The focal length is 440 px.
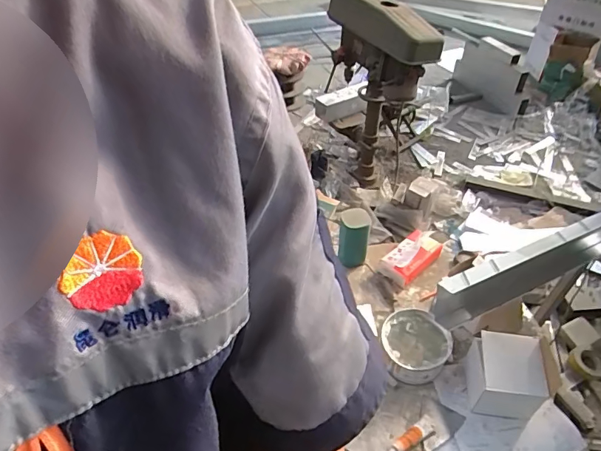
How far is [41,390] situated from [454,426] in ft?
3.05

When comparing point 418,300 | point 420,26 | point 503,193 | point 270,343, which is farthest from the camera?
point 503,193

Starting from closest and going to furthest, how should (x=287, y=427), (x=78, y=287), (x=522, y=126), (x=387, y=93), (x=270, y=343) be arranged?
(x=78, y=287)
(x=270, y=343)
(x=287, y=427)
(x=387, y=93)
(x=522, y=126)

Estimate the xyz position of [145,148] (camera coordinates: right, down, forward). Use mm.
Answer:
(-59, -29, 171)

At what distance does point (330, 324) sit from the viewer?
24.9 cm

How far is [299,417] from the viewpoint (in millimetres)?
256

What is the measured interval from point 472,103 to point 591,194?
829mm

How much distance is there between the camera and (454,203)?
2.00 meters

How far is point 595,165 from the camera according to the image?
215.7 centimetres

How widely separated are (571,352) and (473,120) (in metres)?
1.34

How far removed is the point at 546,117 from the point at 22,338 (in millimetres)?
2702

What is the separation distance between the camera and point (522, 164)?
7.164 ft

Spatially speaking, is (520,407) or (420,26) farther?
(420,26)

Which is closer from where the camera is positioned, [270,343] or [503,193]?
[270,343]

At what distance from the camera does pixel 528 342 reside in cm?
90.4

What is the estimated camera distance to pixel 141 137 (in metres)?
0.17

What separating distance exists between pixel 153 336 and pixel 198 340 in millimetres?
17

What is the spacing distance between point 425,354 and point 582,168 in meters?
1.73

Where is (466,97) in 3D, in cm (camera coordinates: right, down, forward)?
(96.9, -74.2, 255.5)

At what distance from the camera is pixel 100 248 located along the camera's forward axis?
0.16 m

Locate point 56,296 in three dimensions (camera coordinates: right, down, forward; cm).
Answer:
(-8.3, 2.4, 15.4)

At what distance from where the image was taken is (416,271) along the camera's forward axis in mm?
1162
